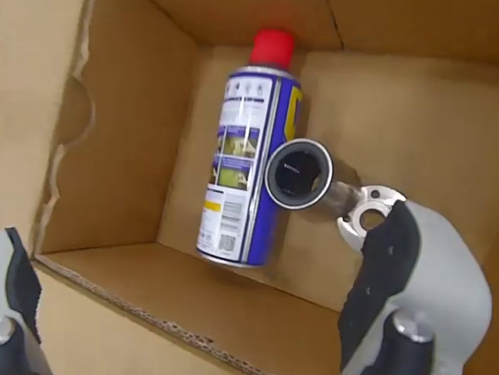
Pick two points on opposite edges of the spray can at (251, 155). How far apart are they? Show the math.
Physical size: about 19.8 cm
Endpoints: (230, 264), (276, 29)
Size in pixels = sqrt((276 - 230)^2 + (264 - 29)^2) = 239 px
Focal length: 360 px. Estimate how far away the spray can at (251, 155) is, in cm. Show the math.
Depth = focal length * physical size / size in pixels = 360 * 19.8 / 239 = 29.8 cm
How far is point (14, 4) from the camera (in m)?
0.272
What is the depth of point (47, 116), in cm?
26.5
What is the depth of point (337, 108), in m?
0.314
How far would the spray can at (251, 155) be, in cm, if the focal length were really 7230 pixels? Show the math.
Depth = focal length * physical size / size in pixels = 7230 * 19.8 / 239 = 599.0 cm
